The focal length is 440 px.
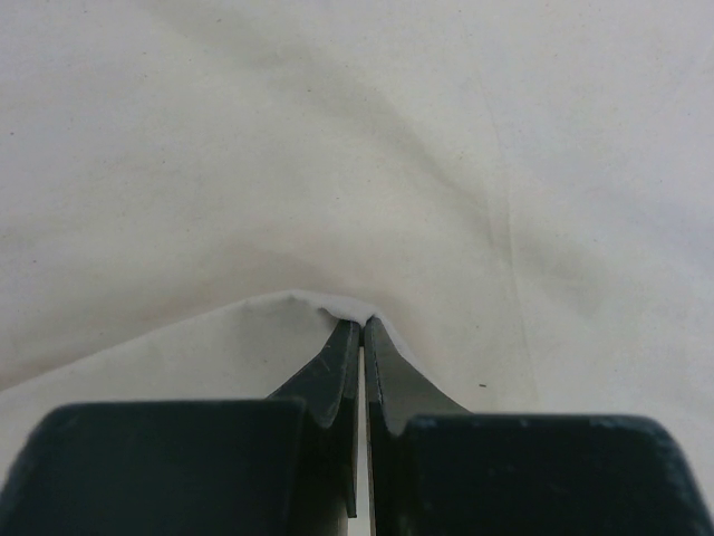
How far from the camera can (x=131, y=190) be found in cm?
18.4

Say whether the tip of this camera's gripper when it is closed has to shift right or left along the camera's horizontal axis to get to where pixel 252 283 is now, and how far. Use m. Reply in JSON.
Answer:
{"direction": "left", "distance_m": 0.049}

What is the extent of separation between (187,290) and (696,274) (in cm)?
25.2

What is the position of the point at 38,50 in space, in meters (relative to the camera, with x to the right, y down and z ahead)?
(-0.130, -0.089, 0.172)

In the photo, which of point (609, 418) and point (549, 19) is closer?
point (609, 418)

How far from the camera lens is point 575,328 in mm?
220

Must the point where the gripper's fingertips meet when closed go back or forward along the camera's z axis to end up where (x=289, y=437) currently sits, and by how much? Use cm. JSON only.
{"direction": "back", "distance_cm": 11.4}

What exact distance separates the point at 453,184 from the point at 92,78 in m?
0.16

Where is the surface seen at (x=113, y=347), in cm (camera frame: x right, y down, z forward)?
(-11.2, 3.2, 19.2)

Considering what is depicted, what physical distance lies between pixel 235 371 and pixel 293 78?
130 mm

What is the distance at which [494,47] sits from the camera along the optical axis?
194mm

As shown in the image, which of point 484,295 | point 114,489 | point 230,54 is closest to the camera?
point 114,489

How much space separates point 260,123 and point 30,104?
0.09 metres

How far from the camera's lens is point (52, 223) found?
18.2 cm

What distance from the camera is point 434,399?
83 millimetres

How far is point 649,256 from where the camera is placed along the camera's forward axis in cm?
21.9

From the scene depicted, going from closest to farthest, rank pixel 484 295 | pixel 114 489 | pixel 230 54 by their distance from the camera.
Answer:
pixel 114 489 → pixel 230 54 → pixel 484 295

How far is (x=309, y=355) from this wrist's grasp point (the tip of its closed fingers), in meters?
0.06

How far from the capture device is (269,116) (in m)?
0.19

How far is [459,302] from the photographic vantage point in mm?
210

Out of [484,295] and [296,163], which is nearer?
[296,163]

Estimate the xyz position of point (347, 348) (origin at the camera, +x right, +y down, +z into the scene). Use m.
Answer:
(-0.005, 0.019, 0.111)

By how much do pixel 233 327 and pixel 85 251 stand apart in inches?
2.76

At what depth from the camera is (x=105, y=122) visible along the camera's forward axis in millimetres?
179

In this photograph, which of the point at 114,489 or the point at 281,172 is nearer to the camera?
the point at 114,489

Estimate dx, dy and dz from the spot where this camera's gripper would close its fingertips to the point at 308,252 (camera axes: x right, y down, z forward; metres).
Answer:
(-0.024, -0.028, 0.048)

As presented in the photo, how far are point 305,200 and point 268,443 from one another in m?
0.17
